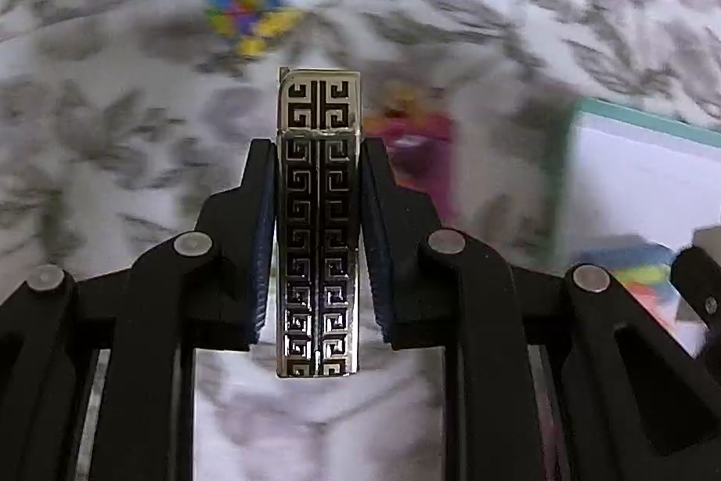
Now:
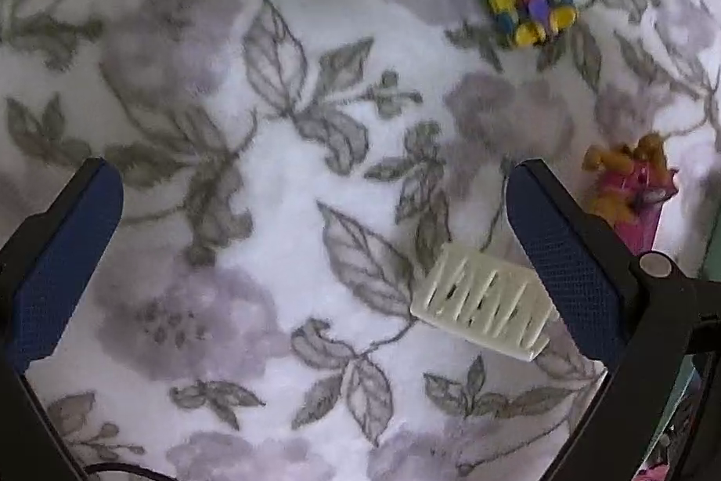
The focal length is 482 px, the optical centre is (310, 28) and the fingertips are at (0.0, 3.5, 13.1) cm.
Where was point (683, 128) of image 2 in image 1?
[470, 73]
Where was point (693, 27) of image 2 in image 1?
out of view
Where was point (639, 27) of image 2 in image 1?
out of view
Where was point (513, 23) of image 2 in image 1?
[237, 42]
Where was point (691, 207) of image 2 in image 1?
[505, 143]
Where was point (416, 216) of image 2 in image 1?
[193, 209]
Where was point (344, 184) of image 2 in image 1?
[134, 196]
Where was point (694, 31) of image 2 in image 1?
out of view
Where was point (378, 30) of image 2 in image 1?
[142, 81]
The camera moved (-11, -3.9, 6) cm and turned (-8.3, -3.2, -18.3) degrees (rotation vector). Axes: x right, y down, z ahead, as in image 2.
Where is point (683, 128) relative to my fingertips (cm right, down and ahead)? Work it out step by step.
Same point in image 1: (470, 73)
Lens distortion: too large to triangulate
Depth by eye ≈ 20.9 cm
Right of the camera ≈ 21.1 cm
Down from the camera ≈ 5.6 cm
Offset = (right, down, depth) - fingertips = (21.1, 5.6, 20.9) - (0.0, 3.5, 13.1) = (21.1, 2.1, 7.8) cm
Would closing now pinch that exact spot? no
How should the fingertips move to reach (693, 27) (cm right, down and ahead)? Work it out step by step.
Same point in image 1: out of view, so can't triangulate
Depth by eye ≈ 22.9 cm
Right of the camera ≈ 23.8 cm
Down from the camera ≈ -0.1 cm
Offset = (right, down, depth) - fingertips = (23.8, -0.1, 22.9) - (0.0, 3.5, 13.1) = (23.8, -3.6, 9.8) cm
Would closing now pinch that exact spot? no
